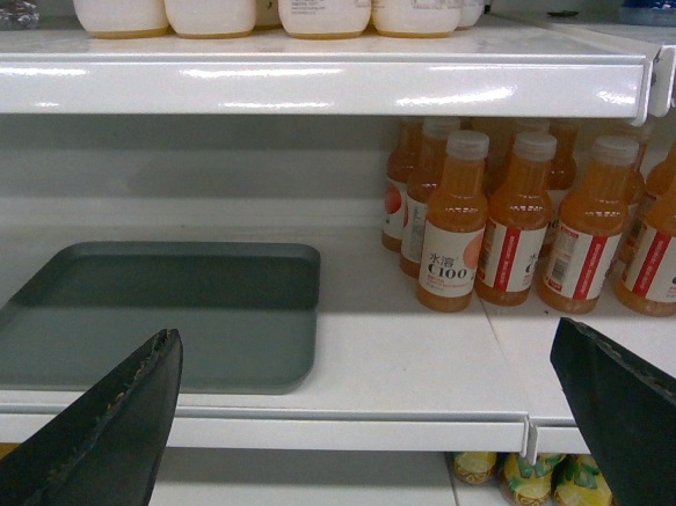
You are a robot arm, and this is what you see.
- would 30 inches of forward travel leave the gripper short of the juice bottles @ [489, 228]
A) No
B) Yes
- A) No
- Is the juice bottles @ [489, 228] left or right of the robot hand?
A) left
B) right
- B) right
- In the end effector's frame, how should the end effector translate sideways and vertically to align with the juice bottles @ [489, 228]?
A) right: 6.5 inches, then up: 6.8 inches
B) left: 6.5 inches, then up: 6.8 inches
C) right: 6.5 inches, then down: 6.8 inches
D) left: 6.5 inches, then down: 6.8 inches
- C) right: 6.5 inches, then down: 6.8 inches
